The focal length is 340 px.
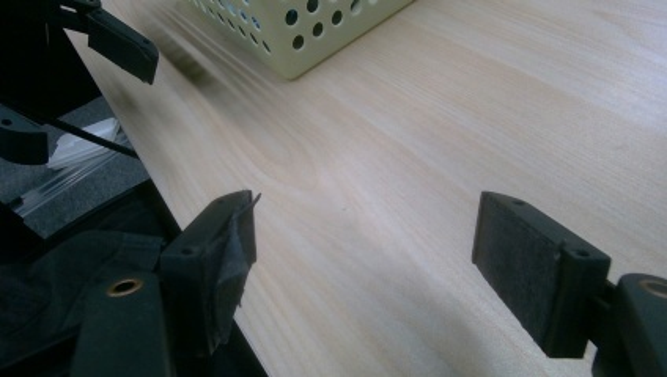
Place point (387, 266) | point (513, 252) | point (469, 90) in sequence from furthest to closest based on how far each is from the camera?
1. point (469, 90)
2. point (387, 266)
3. point (513, 252)

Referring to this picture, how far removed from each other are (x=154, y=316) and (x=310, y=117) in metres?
0.155

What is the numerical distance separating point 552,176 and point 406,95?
0.277 feet

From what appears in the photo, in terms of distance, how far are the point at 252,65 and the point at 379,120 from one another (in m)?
0.107

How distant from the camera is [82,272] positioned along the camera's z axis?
0.272m

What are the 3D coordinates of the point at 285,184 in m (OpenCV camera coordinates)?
(-0.024, -0.002, 0.172)

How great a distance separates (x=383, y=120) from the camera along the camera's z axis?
0.604ft

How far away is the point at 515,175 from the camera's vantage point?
15.1 centimetres

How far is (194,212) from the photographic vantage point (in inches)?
6.80

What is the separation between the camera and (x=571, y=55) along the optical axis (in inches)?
7.28

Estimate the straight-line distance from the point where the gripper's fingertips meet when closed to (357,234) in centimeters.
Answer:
3.9

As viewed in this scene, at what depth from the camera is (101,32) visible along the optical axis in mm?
190

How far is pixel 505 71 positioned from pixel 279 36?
0.127 metres

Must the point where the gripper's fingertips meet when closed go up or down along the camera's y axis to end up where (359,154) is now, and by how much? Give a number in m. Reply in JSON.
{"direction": "up", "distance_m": 0.024}

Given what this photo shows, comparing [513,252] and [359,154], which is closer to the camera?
[513,252]

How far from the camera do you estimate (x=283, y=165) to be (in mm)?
179

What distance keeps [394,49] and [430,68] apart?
30 mm

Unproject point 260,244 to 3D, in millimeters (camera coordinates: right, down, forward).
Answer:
(-33, 25, 156)

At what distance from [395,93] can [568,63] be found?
93 millimetres

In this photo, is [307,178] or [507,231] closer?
[507,231]

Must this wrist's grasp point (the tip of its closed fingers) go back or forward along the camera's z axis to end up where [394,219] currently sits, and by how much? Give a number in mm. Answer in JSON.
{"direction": "forward", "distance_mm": 38}

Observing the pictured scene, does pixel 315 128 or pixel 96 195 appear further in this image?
pixel 96 195

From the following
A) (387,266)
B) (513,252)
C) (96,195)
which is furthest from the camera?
(96,195)

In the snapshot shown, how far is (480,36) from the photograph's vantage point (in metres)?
0.208

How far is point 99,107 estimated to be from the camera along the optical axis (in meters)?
1.176

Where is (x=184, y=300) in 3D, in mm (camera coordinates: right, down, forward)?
(-28, 21, 63)

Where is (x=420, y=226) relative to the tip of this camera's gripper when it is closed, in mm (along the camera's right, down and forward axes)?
(29, 10, 33)
